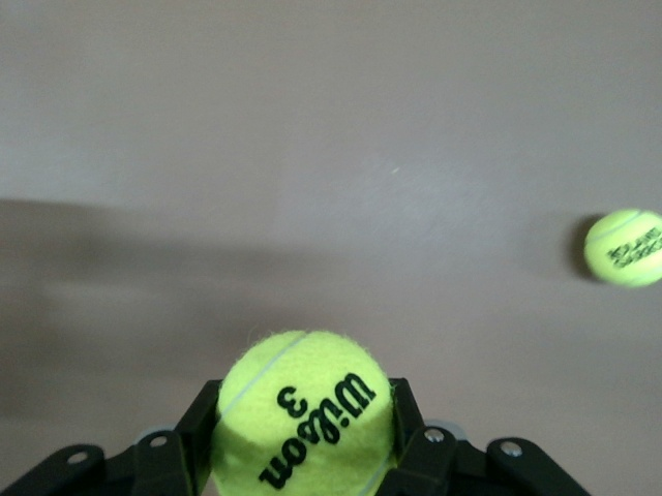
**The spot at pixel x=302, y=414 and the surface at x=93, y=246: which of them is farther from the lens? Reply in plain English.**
Given the spot at pixel x=302, y=414 and the surface at x=93, y=246, the farther one from the lens is the surface at x=93, y=246.

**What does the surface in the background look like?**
It is a plain, smooth greyish surface with a soft shadow on the left.

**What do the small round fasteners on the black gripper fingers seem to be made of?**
They seem to be made of metal.

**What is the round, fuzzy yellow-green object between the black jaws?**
It is a tennis ball with black printing on it.

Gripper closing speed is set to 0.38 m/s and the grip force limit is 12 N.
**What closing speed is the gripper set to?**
0.38 m/s

